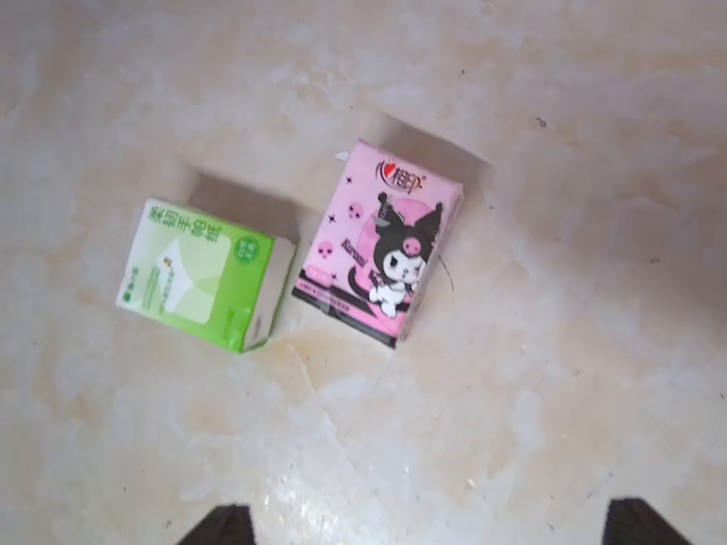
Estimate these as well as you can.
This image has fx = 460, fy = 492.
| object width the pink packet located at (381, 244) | 5.2 centimeters |
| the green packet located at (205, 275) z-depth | 21.3 centimeters |
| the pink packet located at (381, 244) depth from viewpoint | 19.6 centimeters |
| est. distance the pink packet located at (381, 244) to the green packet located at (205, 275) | 8.6 centimeters |
